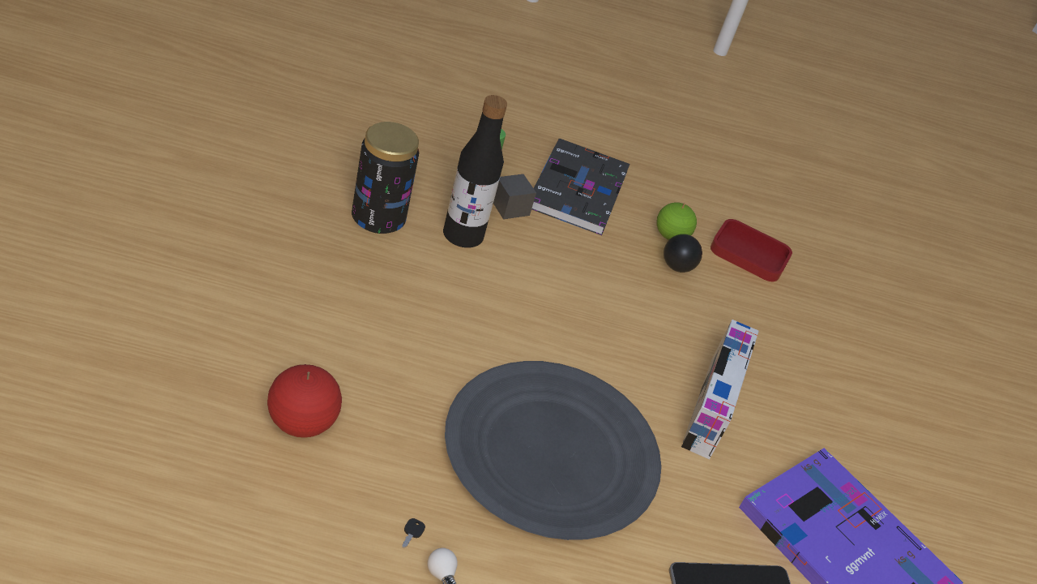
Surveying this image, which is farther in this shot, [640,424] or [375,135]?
[375,135]

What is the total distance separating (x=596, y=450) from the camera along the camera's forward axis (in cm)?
134.9

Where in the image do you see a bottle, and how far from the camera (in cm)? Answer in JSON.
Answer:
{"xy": [476, 178], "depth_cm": 148.4}

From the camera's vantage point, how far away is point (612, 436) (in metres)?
1.367

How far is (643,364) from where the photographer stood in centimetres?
147.9

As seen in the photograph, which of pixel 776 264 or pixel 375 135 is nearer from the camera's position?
pixel 375 135

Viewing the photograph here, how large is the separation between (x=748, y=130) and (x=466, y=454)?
0.949 m

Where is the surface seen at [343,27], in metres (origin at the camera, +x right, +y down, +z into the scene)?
(-0.304, -0.459, 1.911)

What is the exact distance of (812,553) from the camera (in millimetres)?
1284

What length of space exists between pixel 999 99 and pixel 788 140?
59.5 cm

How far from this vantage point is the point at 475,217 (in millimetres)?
1532

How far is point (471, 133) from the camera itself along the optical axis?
5.806ft

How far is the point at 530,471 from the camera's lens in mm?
1303

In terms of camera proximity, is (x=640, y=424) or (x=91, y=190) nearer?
(x=640, y=424)

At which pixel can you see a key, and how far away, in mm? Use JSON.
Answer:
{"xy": [413, 530], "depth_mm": 1210}

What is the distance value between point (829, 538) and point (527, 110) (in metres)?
0.881

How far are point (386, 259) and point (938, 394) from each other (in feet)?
2.634

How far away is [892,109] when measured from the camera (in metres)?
2.129

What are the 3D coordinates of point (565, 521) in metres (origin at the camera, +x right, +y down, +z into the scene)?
(0.054, 0.261, 1.254)
